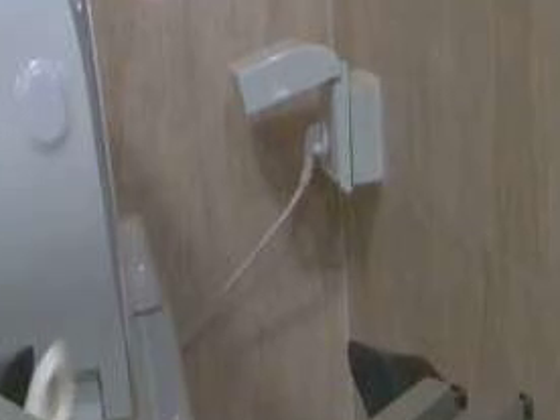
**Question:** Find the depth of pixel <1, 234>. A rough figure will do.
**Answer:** 43cm

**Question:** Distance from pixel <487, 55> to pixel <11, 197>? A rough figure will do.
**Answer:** 38cm

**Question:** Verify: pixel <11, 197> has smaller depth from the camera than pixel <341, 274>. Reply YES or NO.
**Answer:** YES

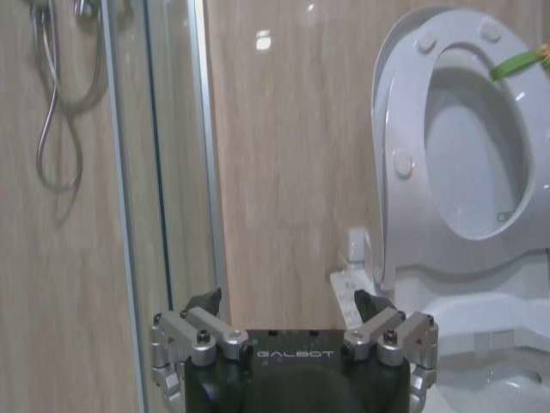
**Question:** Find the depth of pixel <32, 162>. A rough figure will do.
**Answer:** 94cm

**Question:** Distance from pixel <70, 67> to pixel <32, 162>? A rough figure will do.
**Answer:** 27cm

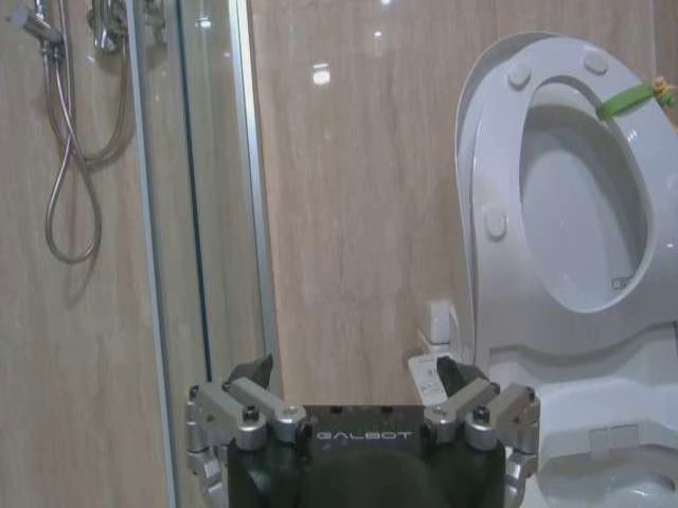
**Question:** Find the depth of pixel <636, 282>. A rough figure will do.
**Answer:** 53cm

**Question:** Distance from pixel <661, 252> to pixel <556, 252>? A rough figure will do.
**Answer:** 15cm

